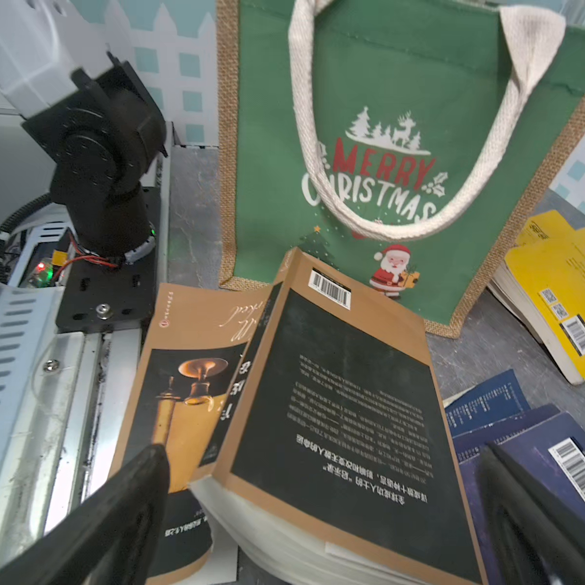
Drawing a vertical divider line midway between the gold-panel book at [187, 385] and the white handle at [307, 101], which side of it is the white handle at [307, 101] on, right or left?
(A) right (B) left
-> A
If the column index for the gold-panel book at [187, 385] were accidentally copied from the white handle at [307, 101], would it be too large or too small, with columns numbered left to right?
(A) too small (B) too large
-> B
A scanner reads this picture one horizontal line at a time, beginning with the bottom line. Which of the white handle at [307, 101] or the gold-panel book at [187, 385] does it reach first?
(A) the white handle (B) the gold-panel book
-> B
